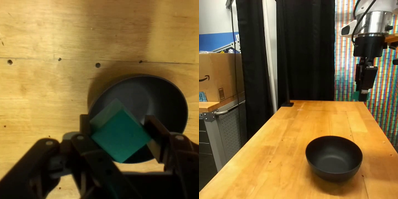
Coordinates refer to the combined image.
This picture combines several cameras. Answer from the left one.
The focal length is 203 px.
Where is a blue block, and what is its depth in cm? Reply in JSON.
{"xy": [122, 135], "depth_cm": 14.7}
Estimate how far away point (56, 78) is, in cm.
37.8
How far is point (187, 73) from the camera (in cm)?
37.5
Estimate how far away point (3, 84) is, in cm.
38.1
